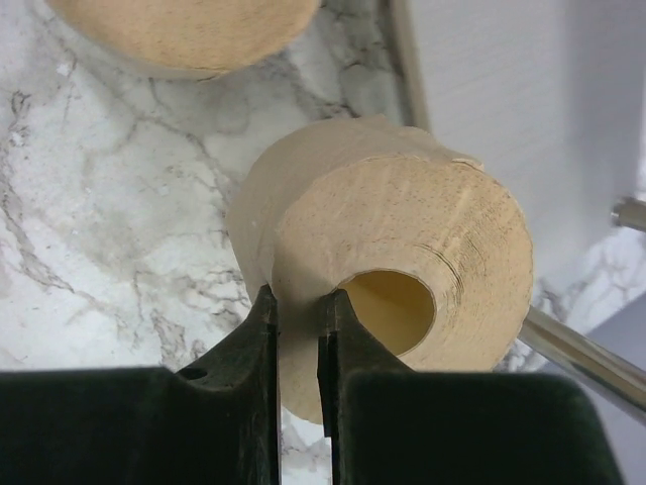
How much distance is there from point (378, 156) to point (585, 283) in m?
0.472

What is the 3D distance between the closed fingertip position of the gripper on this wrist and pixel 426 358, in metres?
0.053

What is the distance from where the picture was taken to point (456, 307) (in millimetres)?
147

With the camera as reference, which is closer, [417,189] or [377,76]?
[417,189]

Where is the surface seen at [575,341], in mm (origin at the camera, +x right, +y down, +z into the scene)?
(151, 58, 237)

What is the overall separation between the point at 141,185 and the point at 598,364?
0.290 meters

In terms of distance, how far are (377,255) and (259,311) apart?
46 millimetres

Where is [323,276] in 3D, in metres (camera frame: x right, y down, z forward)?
(-0.001, 0.011, 0.134)

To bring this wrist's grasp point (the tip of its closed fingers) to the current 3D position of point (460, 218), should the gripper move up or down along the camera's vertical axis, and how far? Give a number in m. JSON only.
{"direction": "up", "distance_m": 0.027}

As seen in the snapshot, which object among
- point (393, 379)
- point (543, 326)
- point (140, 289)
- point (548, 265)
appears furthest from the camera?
point (548, 265)

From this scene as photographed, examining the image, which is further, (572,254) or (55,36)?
(572,254)

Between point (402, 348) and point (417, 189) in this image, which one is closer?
point (417, 189)

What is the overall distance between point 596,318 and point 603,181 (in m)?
0.278

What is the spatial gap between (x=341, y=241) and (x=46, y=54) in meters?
0.198

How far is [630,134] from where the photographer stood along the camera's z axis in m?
0.315

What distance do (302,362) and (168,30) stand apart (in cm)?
12.6

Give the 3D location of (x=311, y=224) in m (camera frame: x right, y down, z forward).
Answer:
(-0.004, -0.006, 0.128)

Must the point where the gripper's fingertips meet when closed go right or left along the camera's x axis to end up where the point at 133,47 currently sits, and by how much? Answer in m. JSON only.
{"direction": "left", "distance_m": 0.059}

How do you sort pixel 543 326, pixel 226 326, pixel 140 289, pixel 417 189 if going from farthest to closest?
pixel 226 326 > pixel 140 289 > pixel 543 326 > pixel 417 189

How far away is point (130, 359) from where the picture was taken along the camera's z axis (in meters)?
0.287

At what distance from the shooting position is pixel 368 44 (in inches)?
10.76

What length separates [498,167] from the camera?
273 mm

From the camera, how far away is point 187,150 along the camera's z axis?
25.2cm

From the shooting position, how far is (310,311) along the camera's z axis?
0.138 metres

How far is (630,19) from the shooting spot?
27.2cm

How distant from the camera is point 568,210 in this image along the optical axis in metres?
0.318

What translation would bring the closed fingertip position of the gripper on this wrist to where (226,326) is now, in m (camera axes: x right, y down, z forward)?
(-0.070, 0.046, 0.160)
